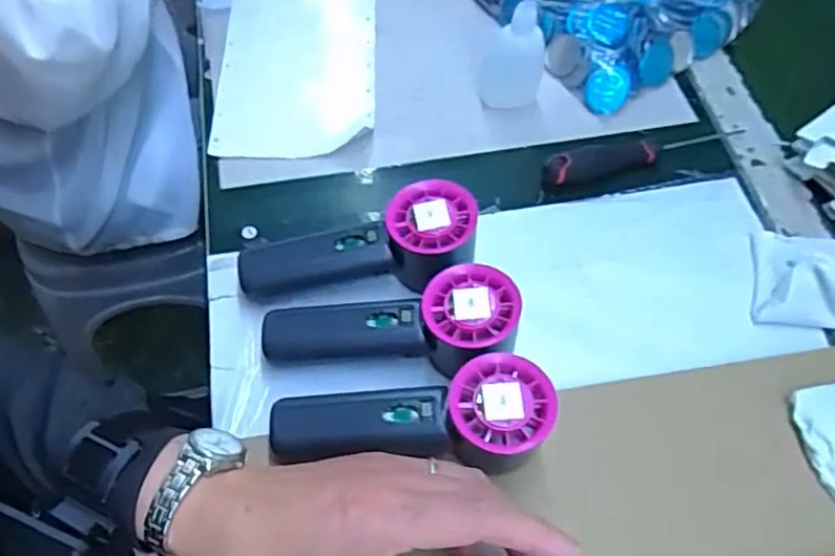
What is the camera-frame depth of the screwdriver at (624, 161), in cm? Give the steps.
Opposite edges: (540, 174), (727, 155)
Physical span parallel to the image plane ≈ 14.2 cm
Span in pixels = √((727 - 540)² + (174 - 155)²) = 188 px
Focal length ≈ 640 px
Depth = focal length · physical span / span in pixels = 640 · 14.2 / 188 = 48.3 cm
